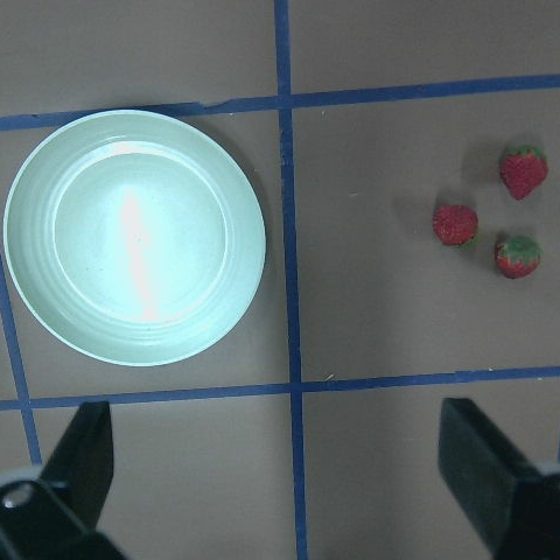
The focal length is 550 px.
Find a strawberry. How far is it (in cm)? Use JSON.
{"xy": [523, 169], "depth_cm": 39.1}
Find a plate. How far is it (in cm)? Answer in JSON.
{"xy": [134, 230], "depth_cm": 42.6}
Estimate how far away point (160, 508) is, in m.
0.51
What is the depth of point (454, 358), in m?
0.47
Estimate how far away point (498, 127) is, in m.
0.41
